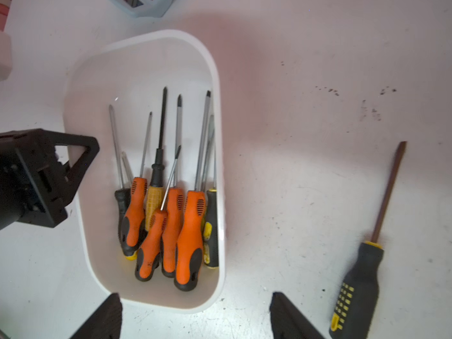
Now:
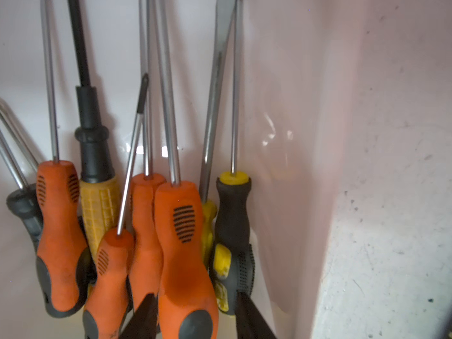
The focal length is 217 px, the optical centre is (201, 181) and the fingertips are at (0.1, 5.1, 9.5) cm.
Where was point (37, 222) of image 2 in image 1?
[123, 204]
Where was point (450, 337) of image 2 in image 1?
[333, 313]
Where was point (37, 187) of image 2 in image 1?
[132, 186]
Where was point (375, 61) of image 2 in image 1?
[283, 156]
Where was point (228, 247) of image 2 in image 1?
[211, 224]
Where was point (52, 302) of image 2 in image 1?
[126, 240]
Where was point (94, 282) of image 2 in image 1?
[145, 234]
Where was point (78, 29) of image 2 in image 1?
[161, 128]
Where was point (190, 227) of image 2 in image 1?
[202, 208]
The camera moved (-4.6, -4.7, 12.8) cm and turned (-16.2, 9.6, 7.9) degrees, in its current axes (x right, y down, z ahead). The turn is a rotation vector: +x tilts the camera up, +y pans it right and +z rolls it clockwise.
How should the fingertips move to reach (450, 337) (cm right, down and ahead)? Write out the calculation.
Same point in image 1: (333, 313)
Lens distortion: small
Corrected for the turn = (333, 313) rotated by (16.2, -9.6, -7.9) degrees = (287, 220)
Parallax in x = 287 − 450 = -163 px
Pixels from centre = 287 − 201 = 86 px
Depth = (focal length × move right − pixels from centre × move ahead) / parallax = (217 × (-4.6) − 86 × 12.8) / (-163) = (-998.2 − 1100.8) / (-163) = -2099 / (-163) = 12.9 cm
Right of the camera ≈ 14.9 cm
Down from the camera ≈ 8.7 cm
From the fingertips = (right, down, depth) − fingertips = (14.9, 8.7, 12.9) − (0.1, 5.1, 9.5) = (14.8, 3.6, 3.4) cm
Would the fingertips close on that exact spot? no
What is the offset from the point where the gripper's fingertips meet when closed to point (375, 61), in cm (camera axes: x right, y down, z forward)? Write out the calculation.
Same point in image 1: (283, 156)
Lens distortion: small
Corrected for the turn = (283, 156) rotated by (16.2, -9.6, -7.9) degrees = (240, 84)
Parallax in x = 240 − 375 = -135 px
Pixels from centre = 240 − 201 = 39 px
Depth = (focal length × move right − pixels from centre × move ahead) / parallax = (217 × (-4.6) − 39 × 12.8) / (-135) = (-998.2 − 499.2) / (-135) = -1497.4 / (-135) = 11.1 cm
Right of the camera ≈ 8.9 cm
Down from the camera ≈ -5.7 cm
From the fingertips = (right, down, depth) − fingertips = (8.9, -5.7, 11.1) − (0.1, 5.1, 9.5) = (8.8, -10.8, 1.6) cm
Would the fingertips close on that exact spot? no
